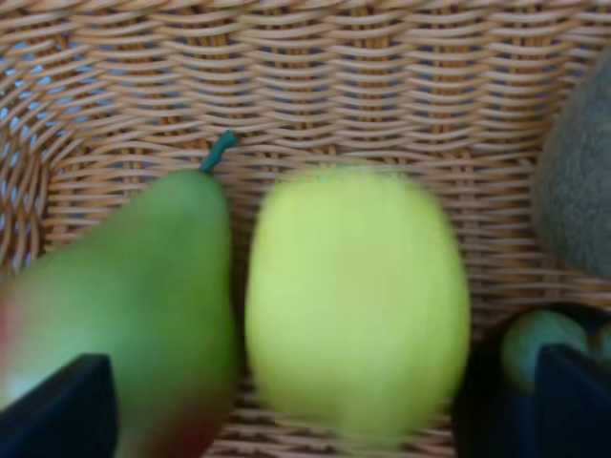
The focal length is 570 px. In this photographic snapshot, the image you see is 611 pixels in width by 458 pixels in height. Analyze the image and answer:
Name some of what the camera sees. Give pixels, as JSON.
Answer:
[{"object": "green stem", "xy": [218, 151]}, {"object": "kiwi", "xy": [578, 190]}]

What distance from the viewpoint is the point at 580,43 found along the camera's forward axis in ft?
0.668

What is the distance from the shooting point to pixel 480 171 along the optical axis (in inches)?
9.38

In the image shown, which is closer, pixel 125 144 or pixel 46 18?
pixel 46 18

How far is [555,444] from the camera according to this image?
4.32 inches

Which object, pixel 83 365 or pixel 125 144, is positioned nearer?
pixel 83 365

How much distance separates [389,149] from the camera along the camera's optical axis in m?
0.240

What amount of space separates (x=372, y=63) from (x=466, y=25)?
3.5cm

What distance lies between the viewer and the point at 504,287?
0.225m

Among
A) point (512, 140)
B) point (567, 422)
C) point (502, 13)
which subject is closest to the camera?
point (567, 422)

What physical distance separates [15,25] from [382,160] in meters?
0.144

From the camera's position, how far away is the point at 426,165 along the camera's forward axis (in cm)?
23.9

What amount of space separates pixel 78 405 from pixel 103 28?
0.497ft

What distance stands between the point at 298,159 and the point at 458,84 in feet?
0.230

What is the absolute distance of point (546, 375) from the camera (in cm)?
11.2

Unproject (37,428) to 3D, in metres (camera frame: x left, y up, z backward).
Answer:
(0.041, -0.030, -0.090)

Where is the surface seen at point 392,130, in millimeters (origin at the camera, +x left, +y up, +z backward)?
(-36, 42, -236)

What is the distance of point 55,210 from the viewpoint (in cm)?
23.7
